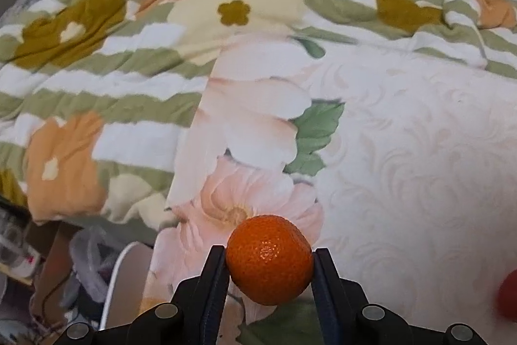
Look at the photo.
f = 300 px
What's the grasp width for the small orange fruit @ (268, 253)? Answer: 0.031 meters.
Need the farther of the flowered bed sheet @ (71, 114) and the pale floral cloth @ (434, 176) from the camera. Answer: The flowered bed sheet.
